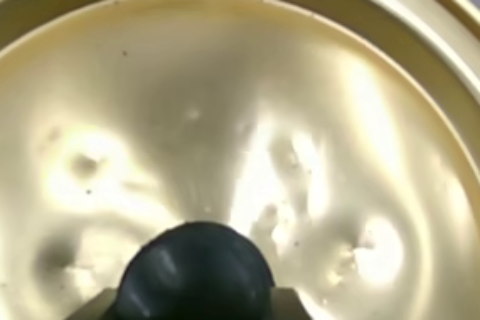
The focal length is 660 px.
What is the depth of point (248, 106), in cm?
14.5
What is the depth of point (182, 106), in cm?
14.4
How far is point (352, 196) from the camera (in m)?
0.143
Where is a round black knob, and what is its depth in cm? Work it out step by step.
Location: (192, 302)
Edges: (115, 310), (270, 289)
Apparent span = √((270 - 115)² + (310 - 289)²) = 156 px
Physical span ≈ 2.7 cm
Depth = focal length · physical span / apparent span = 660 · 2.7 / 156 = 11.4 cm
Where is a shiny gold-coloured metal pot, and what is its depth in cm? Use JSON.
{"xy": [120, 71], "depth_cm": 14.5}
